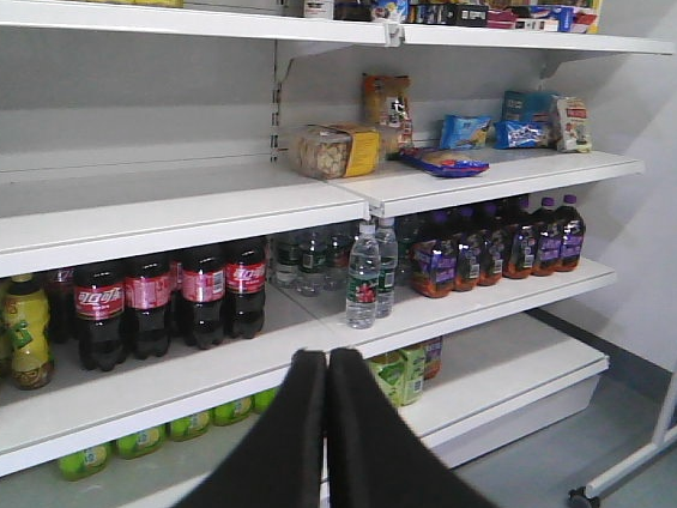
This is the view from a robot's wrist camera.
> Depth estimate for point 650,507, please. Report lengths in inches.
around 55.6 inches
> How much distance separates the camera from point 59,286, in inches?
around 39.0 inches
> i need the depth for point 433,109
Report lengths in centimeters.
around 153.4 centimeters
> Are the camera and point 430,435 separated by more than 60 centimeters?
yes
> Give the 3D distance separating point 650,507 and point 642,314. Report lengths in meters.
around 0.605 meters
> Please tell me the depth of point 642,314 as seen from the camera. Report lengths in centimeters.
around 181.8 centimeters
